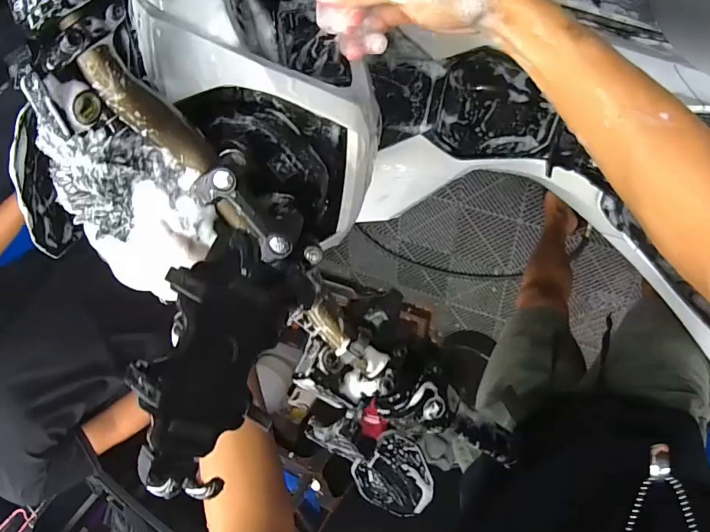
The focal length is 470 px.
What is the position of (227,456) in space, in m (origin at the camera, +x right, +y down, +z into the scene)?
(-0.113, 0.155, 0.363)

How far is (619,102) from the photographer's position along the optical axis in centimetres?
24.5

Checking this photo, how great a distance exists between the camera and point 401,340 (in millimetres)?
380

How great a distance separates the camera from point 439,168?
2.184 feet

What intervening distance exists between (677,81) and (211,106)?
21.44 inches

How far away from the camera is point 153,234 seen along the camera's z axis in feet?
1.015

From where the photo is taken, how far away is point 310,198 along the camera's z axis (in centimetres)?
35.9

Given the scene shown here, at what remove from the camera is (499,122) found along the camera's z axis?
602mm

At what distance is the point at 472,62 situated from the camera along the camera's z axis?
1.815ft

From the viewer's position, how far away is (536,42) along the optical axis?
26.0 cm

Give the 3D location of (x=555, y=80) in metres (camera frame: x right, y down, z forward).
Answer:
(0.125, -0.123, 0.270)

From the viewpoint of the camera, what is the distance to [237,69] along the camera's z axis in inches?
12.40

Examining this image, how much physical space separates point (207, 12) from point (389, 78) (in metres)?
0.314

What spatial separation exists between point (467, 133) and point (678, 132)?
0.401m

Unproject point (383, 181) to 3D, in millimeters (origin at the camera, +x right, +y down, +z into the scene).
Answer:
(40, -124, 685)
